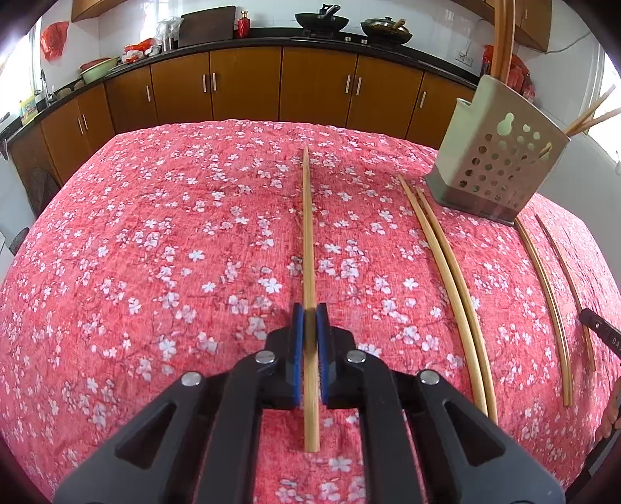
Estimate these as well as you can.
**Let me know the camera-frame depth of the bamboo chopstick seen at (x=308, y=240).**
15.9 centimeters

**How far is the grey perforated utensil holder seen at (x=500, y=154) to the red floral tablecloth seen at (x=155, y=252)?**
30.2 centimeters

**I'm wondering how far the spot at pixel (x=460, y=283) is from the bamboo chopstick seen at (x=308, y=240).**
11.6 centimeters

